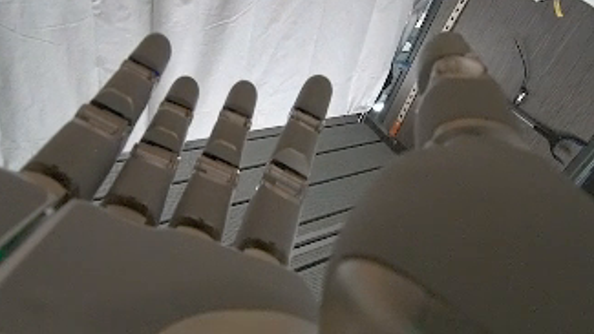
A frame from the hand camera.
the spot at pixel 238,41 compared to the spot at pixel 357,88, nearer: The spot at pixel 238,41.
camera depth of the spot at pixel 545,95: 1961 mm.
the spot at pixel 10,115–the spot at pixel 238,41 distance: 533 mm.
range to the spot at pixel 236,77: 1051 mm.
